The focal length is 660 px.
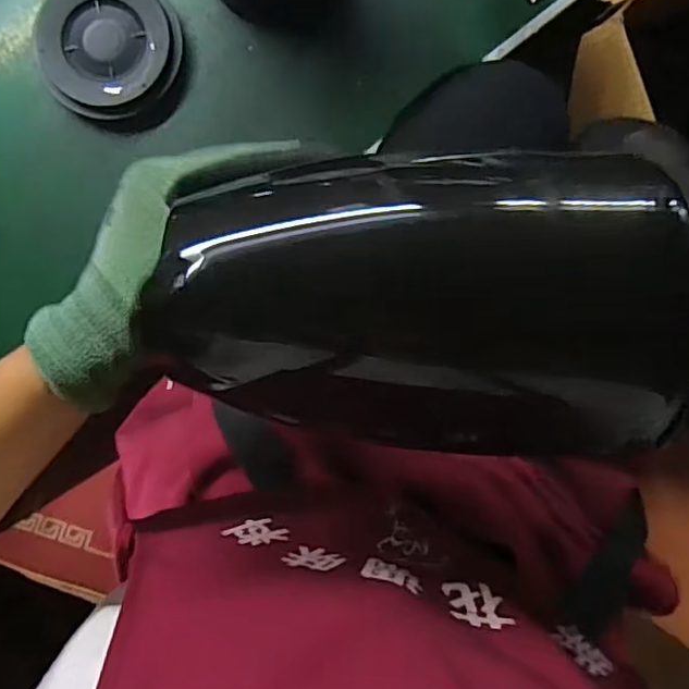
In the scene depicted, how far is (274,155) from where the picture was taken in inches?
11.70

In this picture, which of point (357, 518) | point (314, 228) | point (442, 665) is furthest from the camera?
point (357, 518)

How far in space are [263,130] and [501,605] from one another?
42.2cm

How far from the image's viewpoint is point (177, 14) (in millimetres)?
536

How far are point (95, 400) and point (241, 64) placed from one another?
14.73 inches

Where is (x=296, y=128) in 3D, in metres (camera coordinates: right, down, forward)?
(-0.043, -0.191, 0.566)

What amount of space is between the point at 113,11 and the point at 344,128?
217 mm

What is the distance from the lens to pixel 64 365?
279 millimetres

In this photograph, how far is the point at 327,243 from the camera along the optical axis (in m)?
0.310

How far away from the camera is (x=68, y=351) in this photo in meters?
0.281

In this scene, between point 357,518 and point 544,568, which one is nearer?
point 357,518

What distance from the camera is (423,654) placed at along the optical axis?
0.238 metres

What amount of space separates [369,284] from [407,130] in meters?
0.248

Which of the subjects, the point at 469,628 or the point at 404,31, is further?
the point at 404,31

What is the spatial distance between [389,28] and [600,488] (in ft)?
1.349

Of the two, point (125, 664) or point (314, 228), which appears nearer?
point (125, 664)

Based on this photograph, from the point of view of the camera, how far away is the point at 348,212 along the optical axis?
0.315 metres

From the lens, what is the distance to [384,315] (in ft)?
1.063

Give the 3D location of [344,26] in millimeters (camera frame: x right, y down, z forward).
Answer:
(0, -277, 550)

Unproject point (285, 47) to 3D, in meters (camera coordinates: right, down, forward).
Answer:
(-0.052, -0.261, 0.555)

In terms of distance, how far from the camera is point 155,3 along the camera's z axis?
0.518 meters

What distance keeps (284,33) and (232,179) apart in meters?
0.330

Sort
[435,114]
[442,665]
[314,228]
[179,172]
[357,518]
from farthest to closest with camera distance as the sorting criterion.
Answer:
[435,114] > [357,518] > [314,228] > [179,172] > [442,665]
